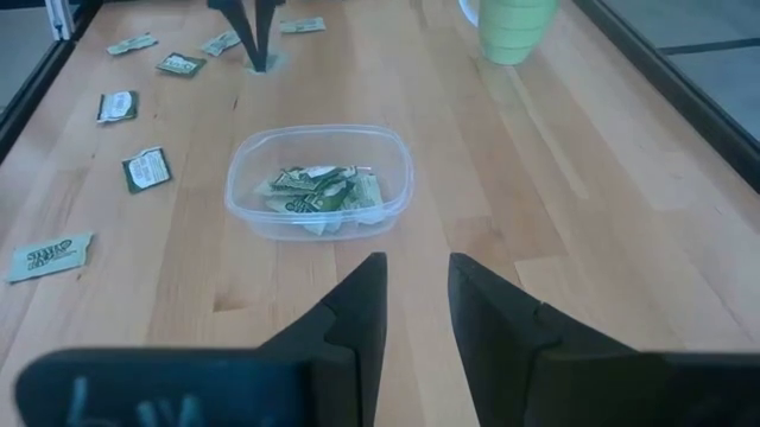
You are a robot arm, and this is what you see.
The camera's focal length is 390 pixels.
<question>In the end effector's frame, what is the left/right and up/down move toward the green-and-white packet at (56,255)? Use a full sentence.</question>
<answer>To center the green-and-white packet at (56,255) on the tool axis, the gripper moves 27.6 cm left and 8.7 cm down.</answer>
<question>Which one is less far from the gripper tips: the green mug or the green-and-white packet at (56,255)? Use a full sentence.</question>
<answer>Among the green mug and the green-and-white packet at (56,255), the end effector's fingertips are closer to the green-and-white packet.</answer>
